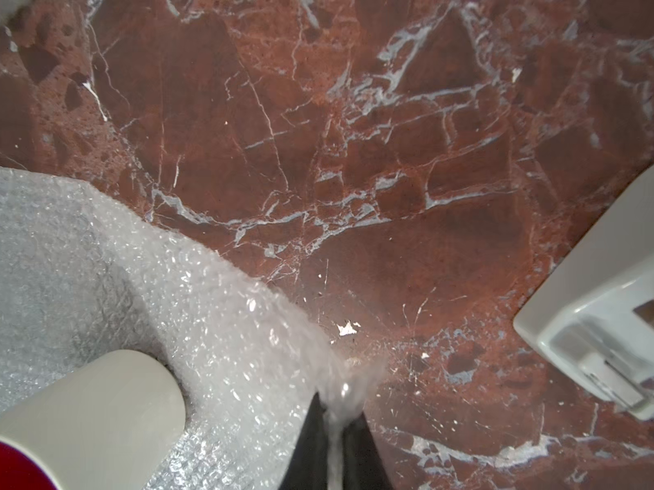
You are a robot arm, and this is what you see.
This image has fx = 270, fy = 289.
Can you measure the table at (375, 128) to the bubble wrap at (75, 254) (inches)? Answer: 9.2
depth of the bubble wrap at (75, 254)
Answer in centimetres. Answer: 21.0
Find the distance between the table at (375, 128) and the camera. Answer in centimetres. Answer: 16.1
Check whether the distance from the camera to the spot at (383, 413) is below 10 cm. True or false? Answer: false
